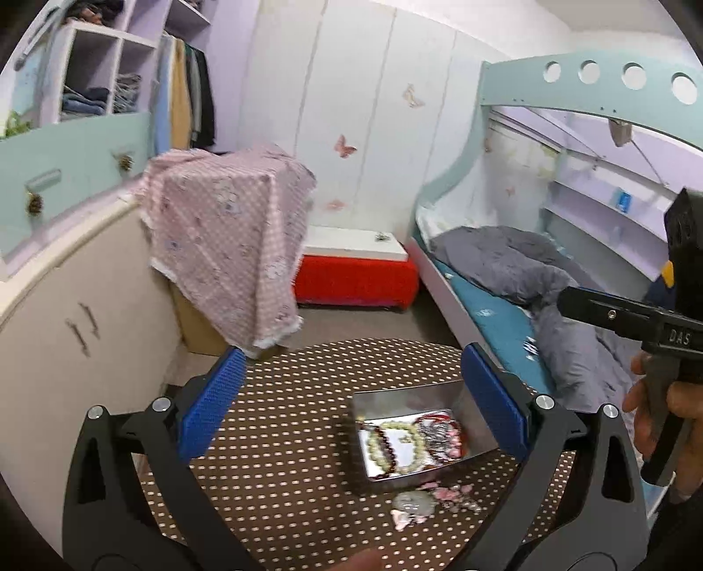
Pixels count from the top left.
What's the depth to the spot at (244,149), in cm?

125cm.

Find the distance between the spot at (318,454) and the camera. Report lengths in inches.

9in.

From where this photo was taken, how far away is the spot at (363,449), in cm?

19cm.

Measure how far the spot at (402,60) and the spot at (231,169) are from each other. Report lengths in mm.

1172mm.

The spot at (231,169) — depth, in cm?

79cm.

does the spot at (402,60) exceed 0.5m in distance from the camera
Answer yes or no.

Yes.

